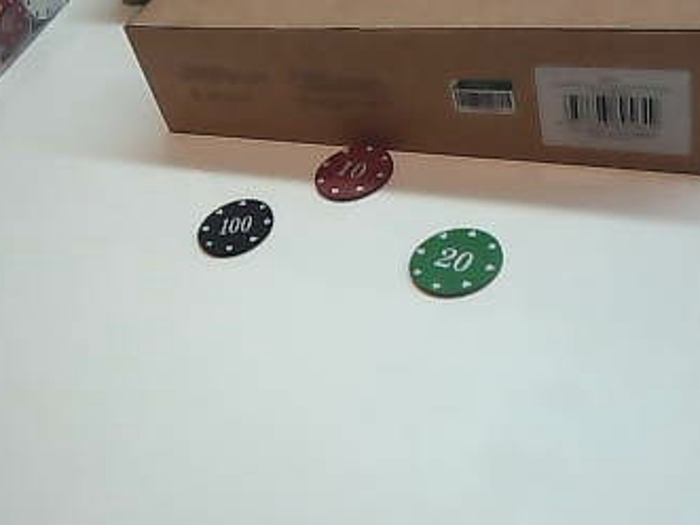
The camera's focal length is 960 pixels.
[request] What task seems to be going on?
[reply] The robot seems to be picking up or sorting poker chips on a table.
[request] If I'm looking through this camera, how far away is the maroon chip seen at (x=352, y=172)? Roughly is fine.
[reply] Its depth is about 466 millimeters.
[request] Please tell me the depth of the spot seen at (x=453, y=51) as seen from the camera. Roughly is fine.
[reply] It's roughly 419 millimeters from the lens.
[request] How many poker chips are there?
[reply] Three chips
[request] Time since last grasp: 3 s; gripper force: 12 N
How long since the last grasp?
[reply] It has been 3 seconds since the last grasp.
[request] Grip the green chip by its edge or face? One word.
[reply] Edge
